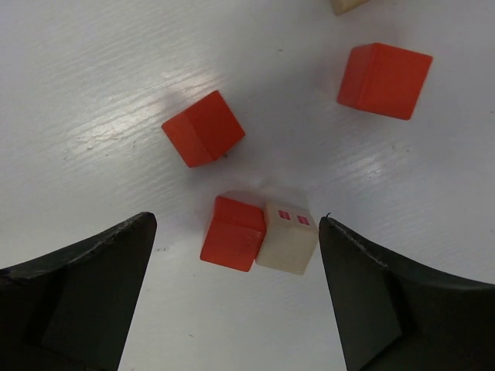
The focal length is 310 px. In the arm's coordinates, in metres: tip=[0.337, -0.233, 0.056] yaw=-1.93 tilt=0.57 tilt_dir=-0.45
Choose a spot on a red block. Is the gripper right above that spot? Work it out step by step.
Red block: pixel (237, 228)
Spot straight below the gripper: (234, 204)
Offset right in the picture: about 0.001 m
Offset up in the picture: about -0.009 m
Picture right, in the arm's axes = (cos(yaw), sin(yaw)) = (cos(-1.93), sin(-1.93)) = (-0.352, -0.936)
Picture up, in the arm's axes = (-sin(yaw), cos(yaw)) = (0.936, -0.352)
Move = offset right * picture right + offset up * picture up = 0.001 * (-0.352, -0.936) + (-0.009) * (0.936, -0.352) = (-0.009, 0.002) m
Target = tip + move = (0.337, -0.233) + (-0.009, 0.002) = (0.328, -0.231) m
Length of the move = sqrt((-0.009)^2 + 0.002^2) = 0.009 m
Lined up (within 0.02 m)? 0.009 < 0.02, so yes
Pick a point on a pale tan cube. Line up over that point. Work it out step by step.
Pale tan cube: pixel (291, 239)
Spot straight below the gripper: (234, 204)
Offset right in the picture: about 0.031 m
Offset up in the picture: about -0.016 m
Picture right, in the arm's axes = (cos(yaw), sin(yaw)) = (cos(-1.93), sin(-1.93)) = (-0.352, -0.936)
Picture up, in the arm's axes = (-sin(yaw), cos(yaw)) = (0.936, -0.352)
Move = offset right * picture right + offset up * picture up = 0.031 * (-0.352, -0.936) + (-0.016) * (0.936, -0.352) = (-0.026, -0.023) m
Target = tip + move = (0.337, -0.233) + (-0.026, -0.023) = (0.311, -0.256) m
Length of the move = sqrt((-0.026)^2 + (-0.023)^2) = 0.035 m
Lined up before the move (within 0.02 m)? 0.035 >= 0.02, so no
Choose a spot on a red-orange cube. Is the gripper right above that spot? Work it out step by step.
Red-orange cube: pixel (385, 75)
Spot straight below the gripper: (234, 204)
Offset right in the picture: about 0.069 m
Offset up in the picture: about 0.069 m
Picture right, in the arm's axes = (cos(yaw), sin(yaw)) = (cos(-1.93), sin(-1.93)) = (-0.352, -0.936)
Picture up, in the arm's axes = (-sin(yaw), cos(yaw)) = (0.936, -0.352)
Move = offset right * picture right + offset up * picture up = 0.069 * (-0.352, -0.936) + 0.069 * (0.936, -0.352) = (0.040, -0.089) m
Target = tip + move = (0.337, -0.233) + (0.040, -0.089) = (0.377, -0.322) m
Length of the move = sqrt(0.040^2 + (-0.089)^2) = 0.098 m
Lined up (within 0.02 m)? 0.098 >= 0.02, so no
